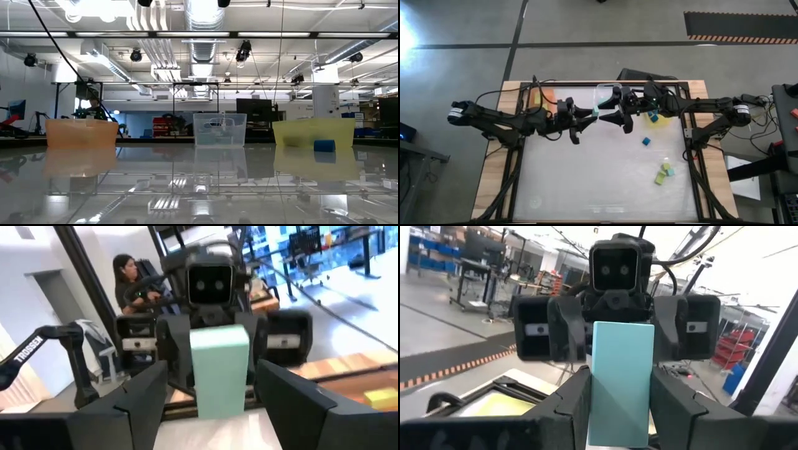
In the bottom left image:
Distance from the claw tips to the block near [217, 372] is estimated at 0.005 m.
